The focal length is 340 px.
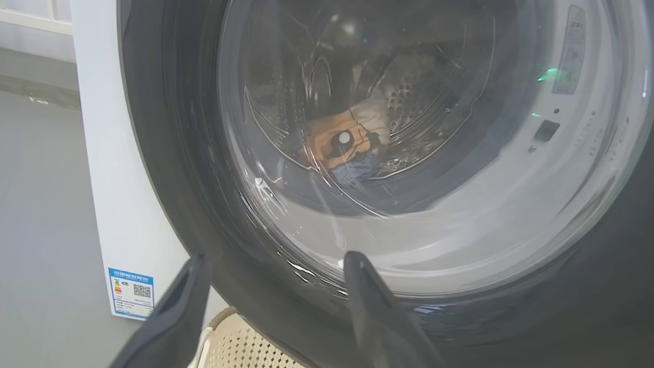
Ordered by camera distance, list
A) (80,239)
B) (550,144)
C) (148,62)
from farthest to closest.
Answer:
1. (80,239)
2. (550,144)
3. (148,62)

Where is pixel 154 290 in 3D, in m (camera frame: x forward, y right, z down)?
(0.448, -0.246, 0.152)

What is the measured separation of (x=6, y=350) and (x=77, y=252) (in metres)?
0.199

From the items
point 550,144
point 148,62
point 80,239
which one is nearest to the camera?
point 148,62

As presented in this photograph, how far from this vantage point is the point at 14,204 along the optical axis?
606 mm

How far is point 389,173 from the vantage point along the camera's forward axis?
436 mm

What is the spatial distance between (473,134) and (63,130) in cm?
97.8

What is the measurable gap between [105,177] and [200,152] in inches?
5.28

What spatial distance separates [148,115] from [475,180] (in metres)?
0.354

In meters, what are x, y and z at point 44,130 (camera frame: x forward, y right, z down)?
(0.804, -0.746, -0.146)

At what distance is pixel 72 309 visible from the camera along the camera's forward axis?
1.567ft

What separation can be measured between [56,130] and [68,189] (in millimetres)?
260

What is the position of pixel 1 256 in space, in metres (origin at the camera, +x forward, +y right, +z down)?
(0.507, -0.570, 0.126)

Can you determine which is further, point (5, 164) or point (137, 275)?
point (5, 164)

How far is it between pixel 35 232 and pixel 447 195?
2.362ft

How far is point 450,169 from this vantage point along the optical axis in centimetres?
40.4

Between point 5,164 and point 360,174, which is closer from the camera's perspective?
point 360,174

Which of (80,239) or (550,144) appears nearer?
(550,144)

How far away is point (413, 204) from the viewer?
421 mm

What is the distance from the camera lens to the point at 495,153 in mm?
390

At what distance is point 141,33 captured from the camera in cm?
24.8

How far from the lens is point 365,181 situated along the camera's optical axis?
0.439m

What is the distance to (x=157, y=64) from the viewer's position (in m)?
0.273
